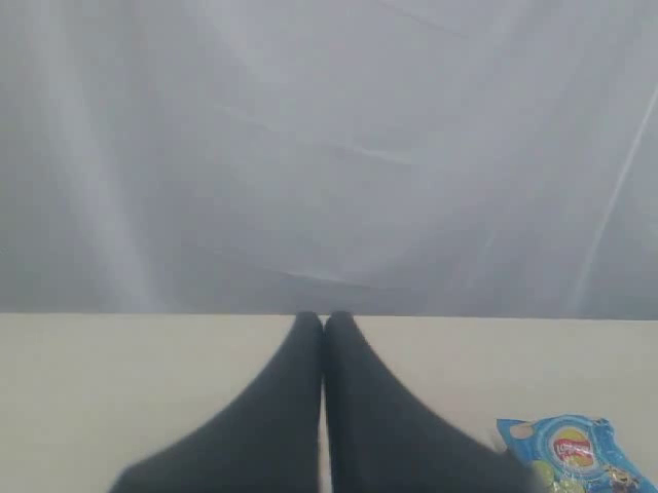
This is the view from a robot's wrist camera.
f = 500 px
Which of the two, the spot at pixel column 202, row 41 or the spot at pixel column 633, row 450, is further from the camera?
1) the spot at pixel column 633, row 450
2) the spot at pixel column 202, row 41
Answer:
2
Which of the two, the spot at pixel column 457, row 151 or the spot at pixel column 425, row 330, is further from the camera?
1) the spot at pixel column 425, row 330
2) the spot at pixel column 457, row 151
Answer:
2
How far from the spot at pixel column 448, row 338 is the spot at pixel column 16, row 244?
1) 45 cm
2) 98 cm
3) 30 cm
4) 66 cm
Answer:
4
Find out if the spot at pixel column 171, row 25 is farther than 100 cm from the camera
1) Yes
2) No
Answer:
2
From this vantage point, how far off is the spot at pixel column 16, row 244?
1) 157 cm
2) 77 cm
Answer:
2
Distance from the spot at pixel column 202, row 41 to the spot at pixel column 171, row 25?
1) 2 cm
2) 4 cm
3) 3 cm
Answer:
2
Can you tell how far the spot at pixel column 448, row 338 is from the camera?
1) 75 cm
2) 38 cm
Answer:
1
